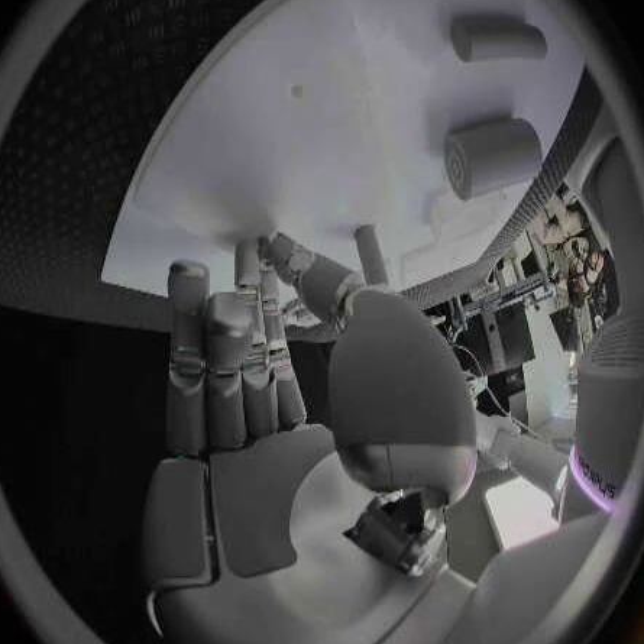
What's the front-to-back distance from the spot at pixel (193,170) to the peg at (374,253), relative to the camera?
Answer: About 6.0 centimeters
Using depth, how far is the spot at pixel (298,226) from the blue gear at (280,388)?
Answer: I can't answer that: there isn't a blue gear in the photo.
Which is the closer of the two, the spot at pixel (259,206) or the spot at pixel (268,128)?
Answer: The spot at pixel (268,128)
